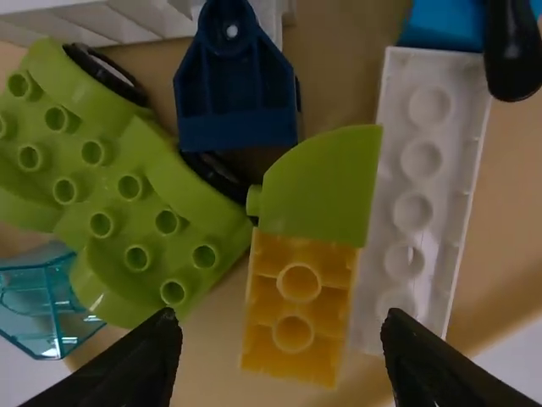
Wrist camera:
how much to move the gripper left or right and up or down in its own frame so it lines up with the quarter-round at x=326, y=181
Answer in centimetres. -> 1.2 cm right / 4.0 cm up
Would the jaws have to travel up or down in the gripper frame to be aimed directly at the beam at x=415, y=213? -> up
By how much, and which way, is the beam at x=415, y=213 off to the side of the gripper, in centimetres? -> 4.3 cm right
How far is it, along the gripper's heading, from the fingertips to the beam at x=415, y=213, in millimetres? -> 23 mm
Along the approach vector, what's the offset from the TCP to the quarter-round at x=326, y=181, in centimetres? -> 1.1 cm
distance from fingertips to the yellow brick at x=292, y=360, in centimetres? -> 1.2 cm
